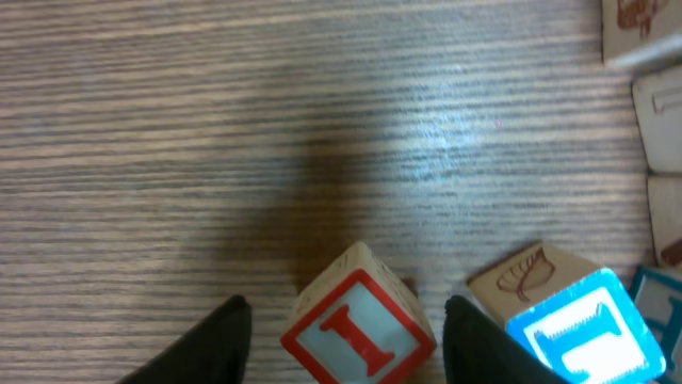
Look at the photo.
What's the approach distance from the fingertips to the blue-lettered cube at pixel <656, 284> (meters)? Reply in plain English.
Close to 0.009 m.
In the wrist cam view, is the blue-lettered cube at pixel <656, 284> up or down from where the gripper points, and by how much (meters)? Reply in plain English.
Approximately 0.003 m up.
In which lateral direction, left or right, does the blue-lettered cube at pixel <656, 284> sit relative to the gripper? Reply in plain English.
The blue-lettered cube at pixel <656, 284>? right.
